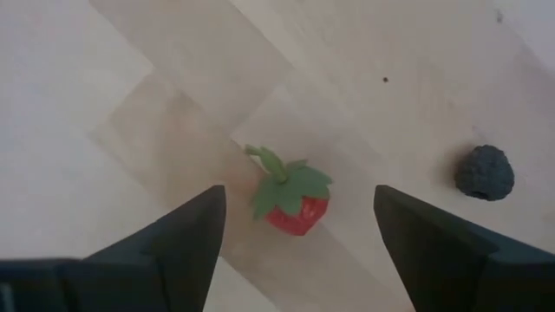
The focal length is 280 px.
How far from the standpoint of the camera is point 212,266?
3.70 inches

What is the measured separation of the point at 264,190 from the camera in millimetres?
127

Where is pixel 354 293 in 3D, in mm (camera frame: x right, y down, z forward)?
(42, 74, 151)

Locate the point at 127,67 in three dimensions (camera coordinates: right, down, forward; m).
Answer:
(-0.073, -0.044, 0.136)

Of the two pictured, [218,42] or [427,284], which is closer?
[427,284]

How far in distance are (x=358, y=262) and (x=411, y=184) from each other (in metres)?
0.051

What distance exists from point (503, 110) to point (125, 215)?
20.7 centimetres

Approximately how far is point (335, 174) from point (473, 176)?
0.070 metres

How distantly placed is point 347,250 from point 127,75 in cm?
14.3

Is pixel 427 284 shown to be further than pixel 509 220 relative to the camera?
No

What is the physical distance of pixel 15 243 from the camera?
0.449 ft

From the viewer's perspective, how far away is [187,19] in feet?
0.450

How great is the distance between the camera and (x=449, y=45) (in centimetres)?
14.7

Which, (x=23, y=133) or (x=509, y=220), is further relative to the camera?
(x=509, y=220)

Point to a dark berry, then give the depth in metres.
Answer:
(486,172), 0.139 metres

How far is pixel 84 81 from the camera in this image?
0.444 ft

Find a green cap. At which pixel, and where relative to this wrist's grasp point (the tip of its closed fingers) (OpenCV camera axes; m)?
(294,204), offset (-0.003, 0.000, 0.002)

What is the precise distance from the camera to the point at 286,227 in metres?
0.123

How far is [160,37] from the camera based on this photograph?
0.449 feet
